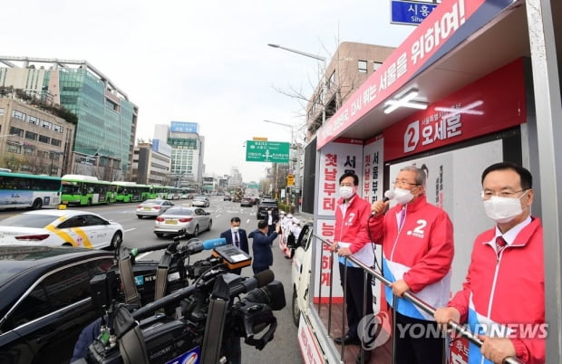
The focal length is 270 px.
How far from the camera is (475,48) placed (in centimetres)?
183

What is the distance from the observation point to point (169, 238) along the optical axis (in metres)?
11.3

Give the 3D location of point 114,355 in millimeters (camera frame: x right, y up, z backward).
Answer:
(-692, -722, -1111)

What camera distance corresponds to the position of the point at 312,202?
5.02 m

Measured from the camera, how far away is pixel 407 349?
6.01 feet

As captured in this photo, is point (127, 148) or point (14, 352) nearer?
point (14, 352)

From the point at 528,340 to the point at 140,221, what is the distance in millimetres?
17750

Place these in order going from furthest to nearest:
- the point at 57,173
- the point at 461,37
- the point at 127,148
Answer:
1. the point at 127,148
2. the point at 57,173
3. the point at 461,37

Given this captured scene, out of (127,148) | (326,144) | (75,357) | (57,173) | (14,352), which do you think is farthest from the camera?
(127,148)

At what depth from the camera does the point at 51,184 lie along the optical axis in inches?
794

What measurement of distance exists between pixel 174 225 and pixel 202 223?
2012 millimetres

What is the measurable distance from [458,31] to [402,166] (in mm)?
2536

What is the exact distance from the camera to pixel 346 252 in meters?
2.43

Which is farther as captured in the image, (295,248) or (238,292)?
(295,248)

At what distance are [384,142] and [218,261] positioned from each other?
320 centimetres

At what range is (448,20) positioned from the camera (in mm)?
1415

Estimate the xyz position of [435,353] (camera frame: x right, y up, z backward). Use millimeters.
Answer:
(995, -1106, -1720)

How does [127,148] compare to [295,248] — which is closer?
[295,248]

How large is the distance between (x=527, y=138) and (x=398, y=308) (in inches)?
63.0

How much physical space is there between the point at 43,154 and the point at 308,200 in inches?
2115

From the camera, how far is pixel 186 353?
51.5 inches

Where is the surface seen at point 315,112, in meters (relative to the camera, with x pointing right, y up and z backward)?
(1.72, 3.42, -13.16)

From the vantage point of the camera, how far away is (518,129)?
6.96ft
